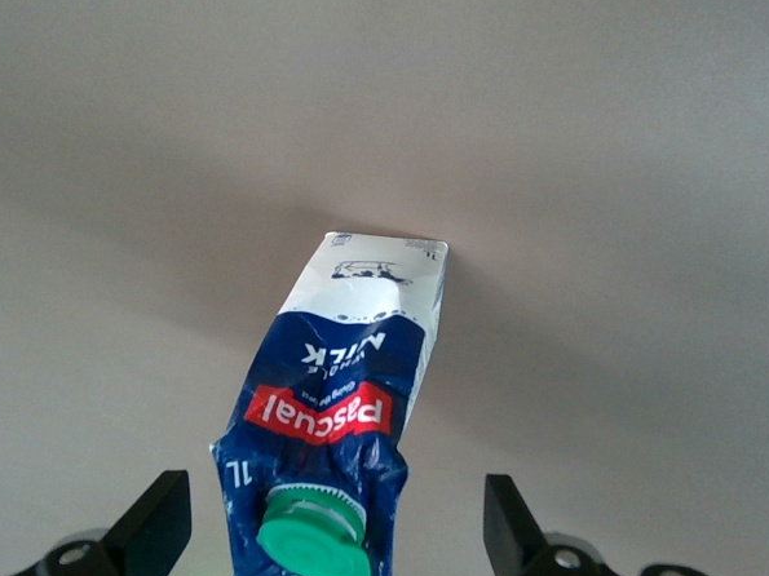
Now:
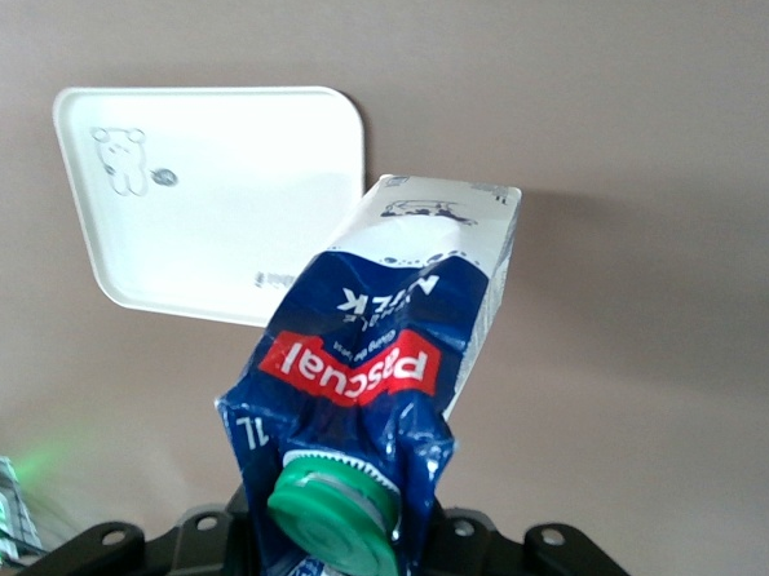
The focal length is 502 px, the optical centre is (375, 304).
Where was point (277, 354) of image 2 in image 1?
moved
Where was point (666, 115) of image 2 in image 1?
[181, 91]
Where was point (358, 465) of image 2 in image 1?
moved
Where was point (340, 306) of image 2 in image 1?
moved
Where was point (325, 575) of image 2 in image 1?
moved
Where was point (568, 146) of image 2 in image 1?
[80, 97]
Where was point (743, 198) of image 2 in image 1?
[264, 212]
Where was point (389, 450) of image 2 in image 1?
moved
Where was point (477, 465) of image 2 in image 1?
[34, 441]
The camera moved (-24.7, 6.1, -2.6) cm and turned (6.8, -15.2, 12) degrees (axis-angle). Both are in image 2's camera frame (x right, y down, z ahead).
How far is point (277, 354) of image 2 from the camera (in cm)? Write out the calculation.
In image 1: it moved, so can't triangulate
Estimated depth ~ 13.0 cm
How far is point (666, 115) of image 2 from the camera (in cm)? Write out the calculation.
In image 1: (181, 91)
Lens distortion: small
Without the rotation = (181, 91) rotated by (-6.8, 15.2, -12) degrees = (297, 197)
Disparity in x = 297 - 666 = -369 px
Pixels from centre = 297 - 375 = -78 px
Depth = (focal length * move right - pixels from centre * move ahead) / disparity = (502 * (-24.7) - (-78) * (-2.6)) / (-369) = (-12399.4 - 202.8) / (-369) = -12602.2 / (-369) = 34.2 cm
